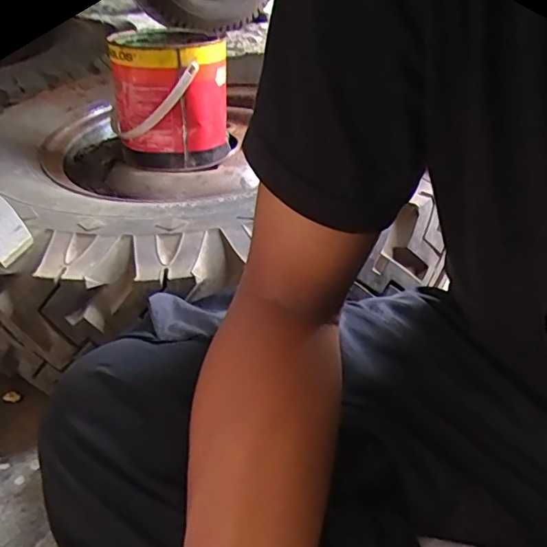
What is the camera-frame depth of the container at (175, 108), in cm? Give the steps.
Edges: (168, 29), (168, 169)
Physical size parallel to the image plane ~ 18.5 cm
Size in the image = 169 - 29 = 140 px
Focal length ~ 540 px
Distance from the camera = focal length * physical size / size in the image = 540 * 18.5 / 140 = 71.4 cm
